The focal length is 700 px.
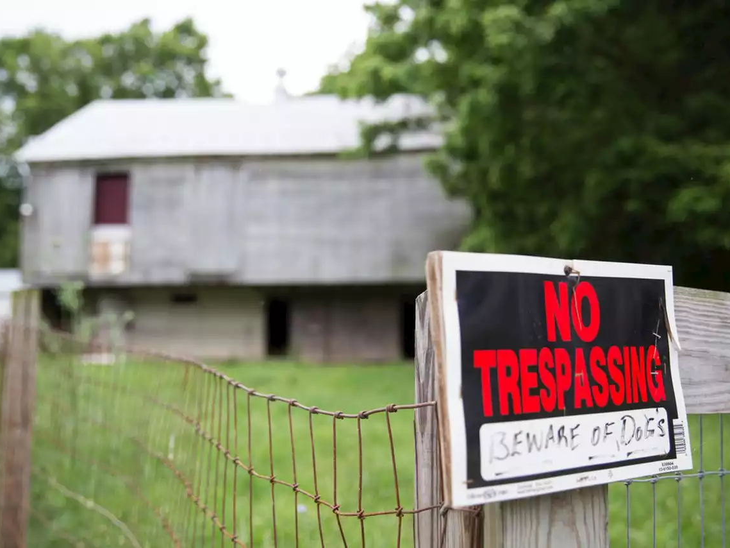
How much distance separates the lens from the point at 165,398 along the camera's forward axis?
24.2 feet

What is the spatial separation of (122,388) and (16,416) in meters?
0.84

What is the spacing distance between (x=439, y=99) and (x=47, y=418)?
29.1 feet

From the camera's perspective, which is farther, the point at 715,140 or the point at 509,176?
the point at 509,176

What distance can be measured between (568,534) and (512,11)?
7538 millimetres

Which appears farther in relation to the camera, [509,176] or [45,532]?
[509,176]

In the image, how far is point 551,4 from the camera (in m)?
8.30

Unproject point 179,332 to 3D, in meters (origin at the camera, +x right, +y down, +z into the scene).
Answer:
(-5.01, 1.57, 18.90)

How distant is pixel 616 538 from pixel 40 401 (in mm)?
4333

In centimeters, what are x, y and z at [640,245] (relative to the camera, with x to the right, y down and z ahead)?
(374, -39, 952)

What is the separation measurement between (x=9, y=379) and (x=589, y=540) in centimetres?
403

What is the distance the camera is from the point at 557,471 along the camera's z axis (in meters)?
1.15

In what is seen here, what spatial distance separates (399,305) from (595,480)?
17100 mm

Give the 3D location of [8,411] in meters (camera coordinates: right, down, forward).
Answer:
(-2.19, 0.84, 4.28)

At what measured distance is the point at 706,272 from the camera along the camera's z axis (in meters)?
9.47

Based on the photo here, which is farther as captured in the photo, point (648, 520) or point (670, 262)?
point (670, 262)

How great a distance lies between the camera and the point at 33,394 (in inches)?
166

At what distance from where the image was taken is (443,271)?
3.51ft

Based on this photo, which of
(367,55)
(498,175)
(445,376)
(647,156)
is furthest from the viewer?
(367,55)

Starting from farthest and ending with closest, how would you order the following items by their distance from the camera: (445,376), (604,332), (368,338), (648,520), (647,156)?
1. (368,338)
2. (647,156)
3. (648,520)
4. (604,332)
5. (445,376)

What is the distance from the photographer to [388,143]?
14994 millimetres

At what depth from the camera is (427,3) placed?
34.6 feet

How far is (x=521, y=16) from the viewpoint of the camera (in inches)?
309
